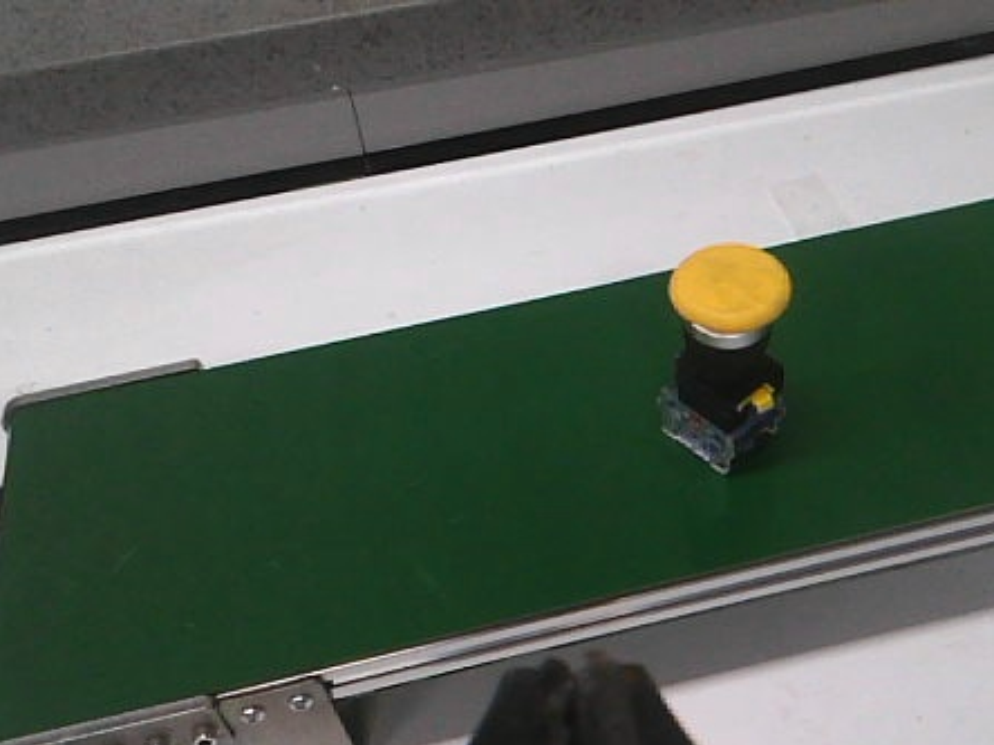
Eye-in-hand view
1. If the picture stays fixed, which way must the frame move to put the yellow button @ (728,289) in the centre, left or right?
right
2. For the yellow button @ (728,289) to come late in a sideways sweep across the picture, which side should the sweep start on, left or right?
left
